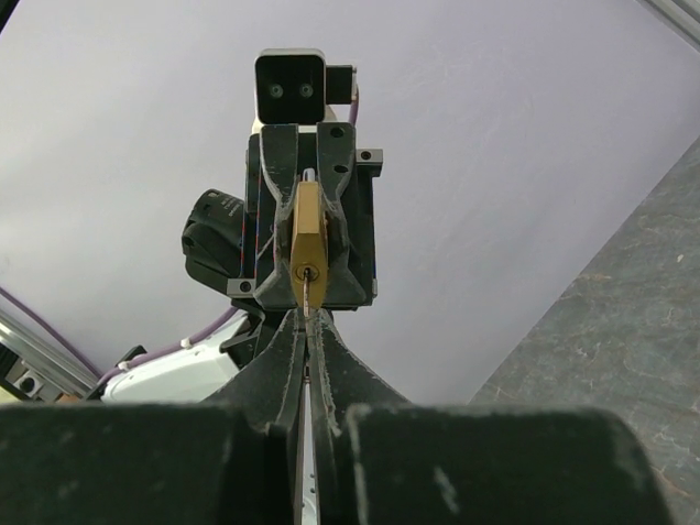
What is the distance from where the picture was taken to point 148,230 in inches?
29.59

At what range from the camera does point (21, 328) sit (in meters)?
0.761

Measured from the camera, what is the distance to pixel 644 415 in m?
0.462

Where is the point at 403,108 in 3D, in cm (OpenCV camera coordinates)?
(8.1, -23.6, 73.7)

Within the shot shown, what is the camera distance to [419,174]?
754 millimetres

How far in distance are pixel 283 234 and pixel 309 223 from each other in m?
0.022

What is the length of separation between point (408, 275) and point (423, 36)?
0.365 meters

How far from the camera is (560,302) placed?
27.90 inches

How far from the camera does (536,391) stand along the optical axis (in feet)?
2.032

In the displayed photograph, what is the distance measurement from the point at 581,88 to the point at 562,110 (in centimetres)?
4.1

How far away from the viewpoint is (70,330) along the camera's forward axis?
0.775 meters

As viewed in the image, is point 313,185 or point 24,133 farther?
point 24,133

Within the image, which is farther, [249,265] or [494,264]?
[494,264]

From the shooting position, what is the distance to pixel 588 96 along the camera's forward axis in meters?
0.745

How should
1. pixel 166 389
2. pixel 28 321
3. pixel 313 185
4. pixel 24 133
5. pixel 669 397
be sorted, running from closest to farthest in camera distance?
pixel 313 185 < pixel 166 389 < pixel 669 397 < pixel 24 133 < pixel 28 321

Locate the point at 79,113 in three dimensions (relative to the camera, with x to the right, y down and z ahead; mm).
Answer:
(-427, -235, 717)

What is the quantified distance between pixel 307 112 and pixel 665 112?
0.694 m
